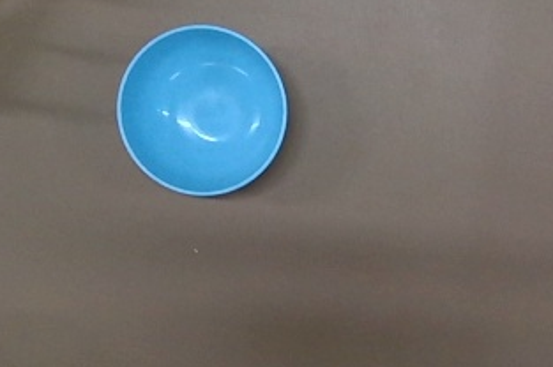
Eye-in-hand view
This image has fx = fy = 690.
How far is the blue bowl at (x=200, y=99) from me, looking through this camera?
0.572 m
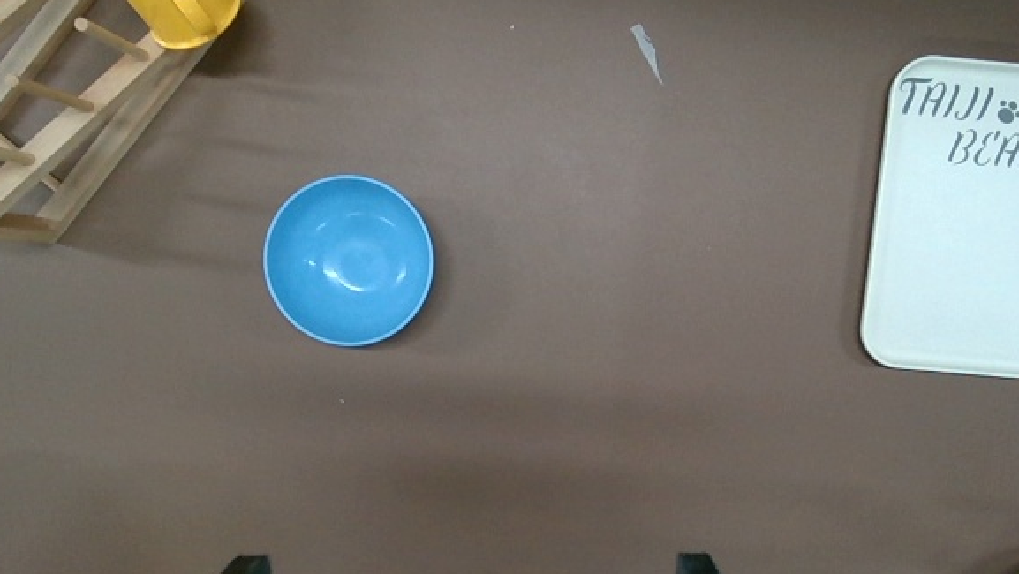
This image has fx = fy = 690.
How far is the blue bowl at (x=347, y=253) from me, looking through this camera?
0.572 m
